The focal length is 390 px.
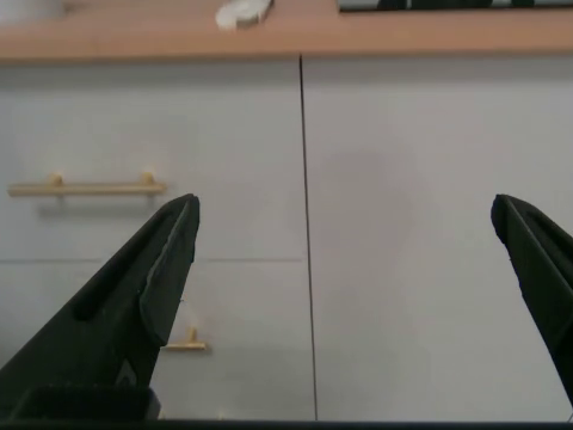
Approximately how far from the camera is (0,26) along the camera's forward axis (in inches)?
12.68

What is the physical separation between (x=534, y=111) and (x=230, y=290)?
1.241ft

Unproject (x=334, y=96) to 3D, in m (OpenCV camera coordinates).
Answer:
(0.042, -0.103, 0.334)

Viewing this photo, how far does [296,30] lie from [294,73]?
0.110 feet

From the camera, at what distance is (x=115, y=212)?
42.4cm

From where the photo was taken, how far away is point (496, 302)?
474 millimetres

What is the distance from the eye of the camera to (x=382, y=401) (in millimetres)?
630

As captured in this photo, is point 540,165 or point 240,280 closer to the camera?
point 540,165

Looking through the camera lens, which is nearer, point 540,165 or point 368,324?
point 540,165

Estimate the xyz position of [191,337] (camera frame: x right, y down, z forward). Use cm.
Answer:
(-12.6, 16.5, 53.8)

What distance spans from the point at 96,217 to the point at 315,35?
0.967 ft

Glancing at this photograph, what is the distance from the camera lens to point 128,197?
41.2 cm

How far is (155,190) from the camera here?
1.265 feet

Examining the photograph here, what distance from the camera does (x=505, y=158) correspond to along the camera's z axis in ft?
1.18

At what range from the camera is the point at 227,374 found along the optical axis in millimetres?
599

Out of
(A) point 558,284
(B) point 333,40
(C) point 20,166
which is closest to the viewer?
(A) point 558,284

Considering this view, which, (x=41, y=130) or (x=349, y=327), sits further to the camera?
(x=349, y=327)

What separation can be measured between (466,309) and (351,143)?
284mm

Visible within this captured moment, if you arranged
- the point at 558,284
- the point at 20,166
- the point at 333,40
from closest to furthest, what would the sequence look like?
1. the point at 558,284
2. the point at 333,40
3. the point at 20,166

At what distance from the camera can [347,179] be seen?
0.38m

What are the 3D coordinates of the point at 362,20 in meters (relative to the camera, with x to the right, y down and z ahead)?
(0.063, -0.160, 0.314)

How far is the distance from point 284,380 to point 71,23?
0.52 metres

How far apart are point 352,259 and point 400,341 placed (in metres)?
0.17
